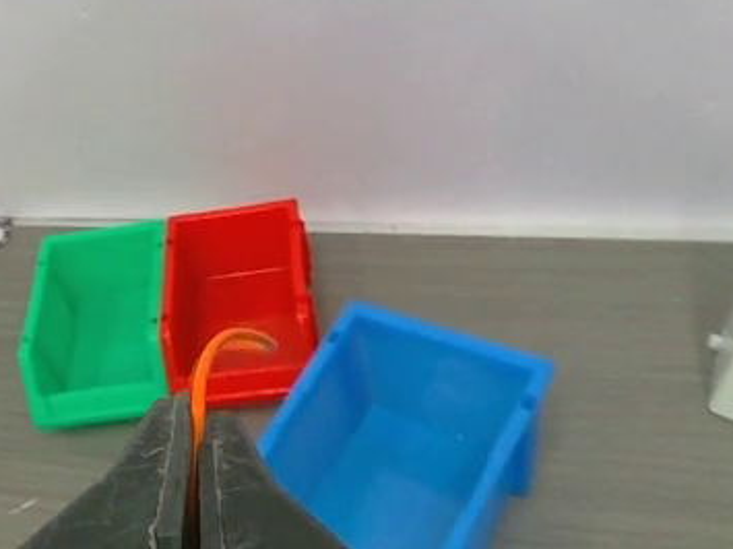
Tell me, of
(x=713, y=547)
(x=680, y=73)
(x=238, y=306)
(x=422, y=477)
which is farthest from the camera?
(x=238, y=306)

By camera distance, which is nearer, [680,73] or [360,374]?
[360,374]

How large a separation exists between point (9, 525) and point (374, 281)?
38.3 centimetres

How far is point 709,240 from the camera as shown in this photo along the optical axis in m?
0.82

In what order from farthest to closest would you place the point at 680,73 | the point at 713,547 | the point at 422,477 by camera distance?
1. the point at 680,73
2. the point at 422,477
3. the point at 713,547

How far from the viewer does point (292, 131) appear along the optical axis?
826 mm

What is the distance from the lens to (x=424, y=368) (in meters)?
0.67

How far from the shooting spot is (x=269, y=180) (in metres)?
0.87

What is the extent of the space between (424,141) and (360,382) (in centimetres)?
24.2

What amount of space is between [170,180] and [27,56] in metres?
0.18

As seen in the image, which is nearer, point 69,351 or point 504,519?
point 504,519

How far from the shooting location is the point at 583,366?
744 millimetres

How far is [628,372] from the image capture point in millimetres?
736

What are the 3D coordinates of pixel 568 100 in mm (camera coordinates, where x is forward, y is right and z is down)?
(770, 159, -140)

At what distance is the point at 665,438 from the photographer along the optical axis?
69.3 cm

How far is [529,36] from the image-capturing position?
731 mm

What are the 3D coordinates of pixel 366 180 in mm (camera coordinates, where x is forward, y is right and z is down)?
(857, -4, -87)

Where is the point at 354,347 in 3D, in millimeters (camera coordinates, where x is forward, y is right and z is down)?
(664, -12, 54)

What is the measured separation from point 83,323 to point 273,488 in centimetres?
75.9

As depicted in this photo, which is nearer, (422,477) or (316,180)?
(422,477)

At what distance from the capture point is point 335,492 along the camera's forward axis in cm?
67.7

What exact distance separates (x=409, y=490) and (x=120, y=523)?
606 millimetres

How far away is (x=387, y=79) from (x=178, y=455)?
2.259ft
